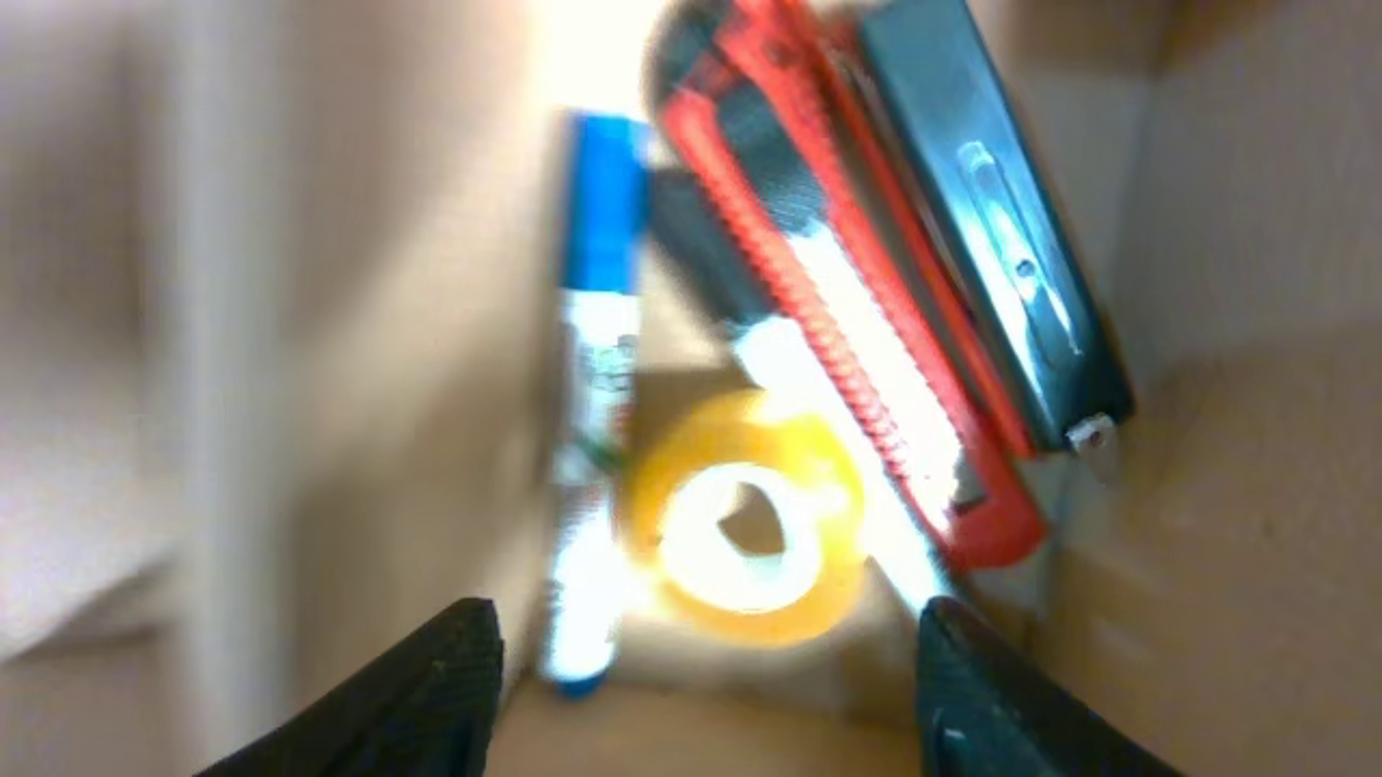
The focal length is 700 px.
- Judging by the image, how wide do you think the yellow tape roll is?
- 57 mm, roughly.
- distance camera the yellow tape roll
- About 160 mm from the camera.
